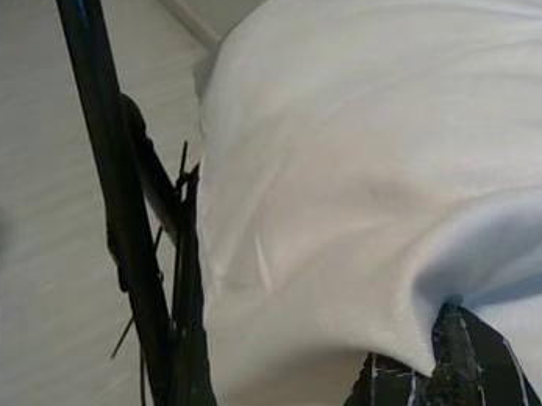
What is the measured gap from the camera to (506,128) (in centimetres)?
13.8

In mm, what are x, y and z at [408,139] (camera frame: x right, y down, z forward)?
(31, -14, 143)

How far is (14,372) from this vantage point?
2.684 feet

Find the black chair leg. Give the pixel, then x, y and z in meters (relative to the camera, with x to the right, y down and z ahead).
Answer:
(114, 153), at (-0.077, -0.024, 0.331)

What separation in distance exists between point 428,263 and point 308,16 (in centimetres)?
19.5

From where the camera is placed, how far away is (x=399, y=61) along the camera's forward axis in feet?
0.632

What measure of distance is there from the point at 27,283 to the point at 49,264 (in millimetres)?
37

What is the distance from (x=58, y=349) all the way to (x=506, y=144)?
795 millimetres

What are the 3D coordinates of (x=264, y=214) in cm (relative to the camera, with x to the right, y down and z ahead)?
(-0.1, 0.3, 17.1)

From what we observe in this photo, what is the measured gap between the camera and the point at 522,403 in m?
0.074

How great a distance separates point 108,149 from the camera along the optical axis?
0.329 m

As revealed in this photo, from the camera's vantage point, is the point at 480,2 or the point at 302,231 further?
the point at 480,2

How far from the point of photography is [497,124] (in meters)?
0.140

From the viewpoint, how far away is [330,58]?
0.220 m

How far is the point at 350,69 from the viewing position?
203mm

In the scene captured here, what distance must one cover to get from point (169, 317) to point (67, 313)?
53.7cm

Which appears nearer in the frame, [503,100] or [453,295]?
[453,295]
